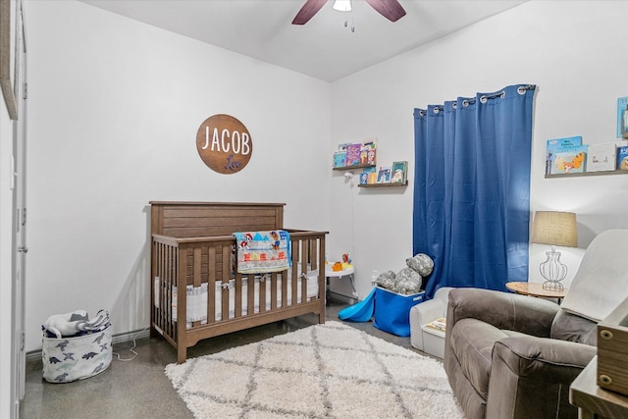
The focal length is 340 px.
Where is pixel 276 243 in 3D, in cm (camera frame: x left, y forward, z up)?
(31, 274, -28)

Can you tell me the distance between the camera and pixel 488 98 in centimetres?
266

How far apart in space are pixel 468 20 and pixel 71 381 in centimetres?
386

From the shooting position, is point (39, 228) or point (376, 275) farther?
point (376, 275)

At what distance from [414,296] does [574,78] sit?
1969 mm

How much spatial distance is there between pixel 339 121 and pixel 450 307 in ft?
9.04

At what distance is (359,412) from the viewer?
1797 millimetres

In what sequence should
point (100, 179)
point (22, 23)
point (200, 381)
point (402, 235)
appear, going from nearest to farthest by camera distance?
point (22, 23)
point (200, 381)
point (100, 179)
point (402, 235)

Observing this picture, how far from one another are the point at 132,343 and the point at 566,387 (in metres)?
2.83

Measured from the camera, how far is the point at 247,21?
278 centimetres

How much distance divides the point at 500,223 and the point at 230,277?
2112 millimetres

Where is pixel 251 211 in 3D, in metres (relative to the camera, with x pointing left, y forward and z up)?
(0.62, 3.36, -0.02)

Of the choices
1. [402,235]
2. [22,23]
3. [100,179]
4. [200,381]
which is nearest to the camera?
[22,23]

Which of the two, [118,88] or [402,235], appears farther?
[402,235]

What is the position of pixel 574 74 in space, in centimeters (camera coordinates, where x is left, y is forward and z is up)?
(-175, 226, 91)

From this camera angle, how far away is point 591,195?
2176mm

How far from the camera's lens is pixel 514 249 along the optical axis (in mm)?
2482

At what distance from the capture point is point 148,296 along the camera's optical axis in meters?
2.88

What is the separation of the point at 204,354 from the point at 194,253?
0.77m

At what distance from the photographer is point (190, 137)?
10.1ft

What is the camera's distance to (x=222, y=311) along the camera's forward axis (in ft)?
8.33

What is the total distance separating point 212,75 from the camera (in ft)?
10.5

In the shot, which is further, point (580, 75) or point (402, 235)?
point (402, 235)
